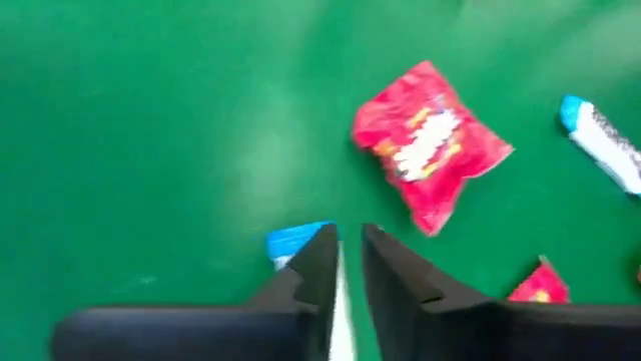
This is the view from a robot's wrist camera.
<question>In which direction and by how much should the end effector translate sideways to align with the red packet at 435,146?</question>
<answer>Right by 1.9 inches.</answer>
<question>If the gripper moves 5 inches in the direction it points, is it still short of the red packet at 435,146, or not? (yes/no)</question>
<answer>No.</answer>
